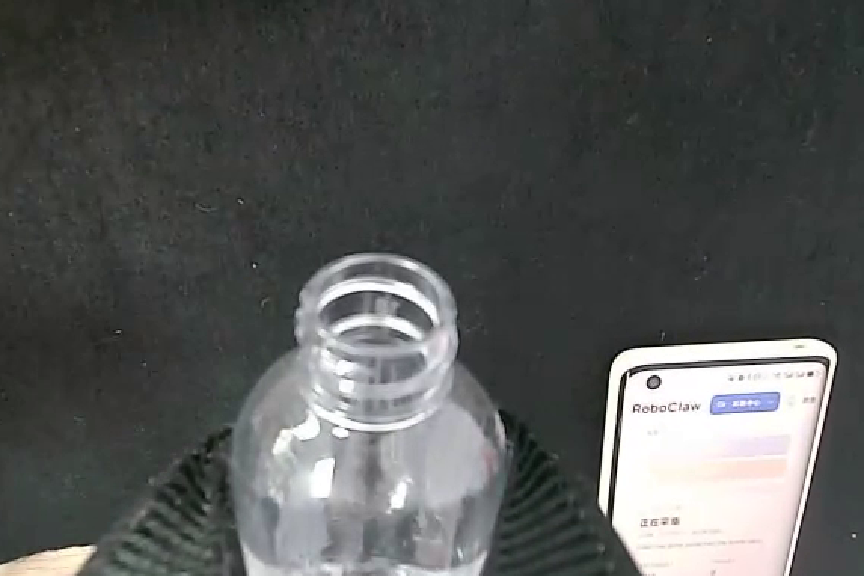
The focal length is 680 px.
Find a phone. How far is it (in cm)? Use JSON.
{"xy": [712, 427], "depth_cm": 24.6}
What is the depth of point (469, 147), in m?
0.209
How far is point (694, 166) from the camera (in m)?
0.214
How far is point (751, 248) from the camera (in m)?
0.223
